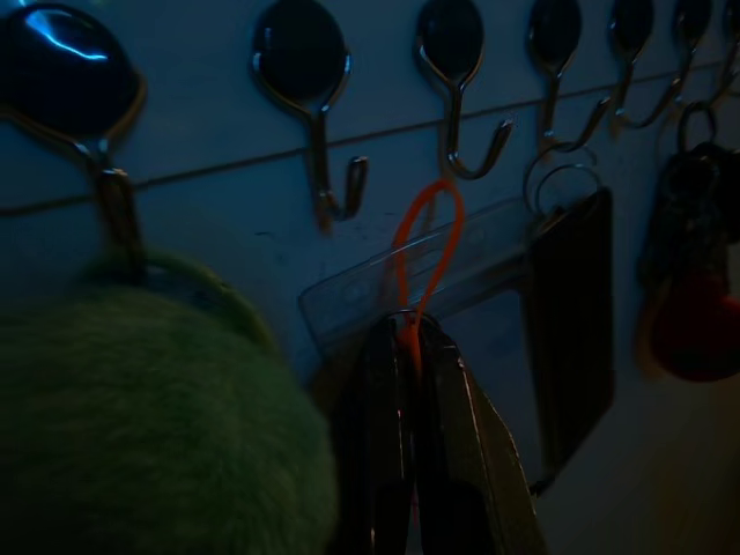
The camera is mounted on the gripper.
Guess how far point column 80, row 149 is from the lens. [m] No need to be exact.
~0.08m.

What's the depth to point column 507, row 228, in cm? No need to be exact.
~15cm.

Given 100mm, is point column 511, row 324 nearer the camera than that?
No.

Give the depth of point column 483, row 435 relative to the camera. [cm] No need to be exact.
~7cm.

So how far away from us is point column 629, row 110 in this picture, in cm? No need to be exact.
~17cm.

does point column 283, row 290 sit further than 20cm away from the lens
No.

